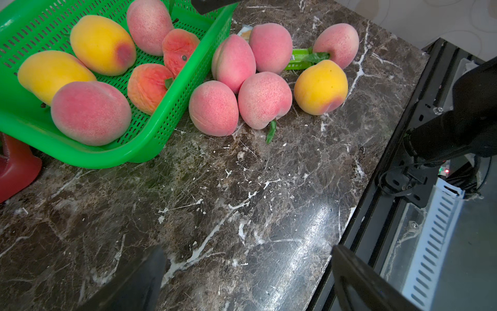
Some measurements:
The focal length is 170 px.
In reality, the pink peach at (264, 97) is 80 mm wide.
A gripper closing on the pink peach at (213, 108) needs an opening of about 71 mm.
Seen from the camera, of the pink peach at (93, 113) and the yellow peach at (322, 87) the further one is the yellow peach.
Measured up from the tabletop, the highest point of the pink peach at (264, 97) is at 76 mm.
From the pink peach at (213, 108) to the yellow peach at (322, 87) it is 167 mm.
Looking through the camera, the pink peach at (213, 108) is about 240 mm away.
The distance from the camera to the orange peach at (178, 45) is 256 mm.
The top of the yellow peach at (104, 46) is 82 mm above the tabletop.
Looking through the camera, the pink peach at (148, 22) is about 272 mm away.
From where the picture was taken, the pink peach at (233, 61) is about 265 mm away.
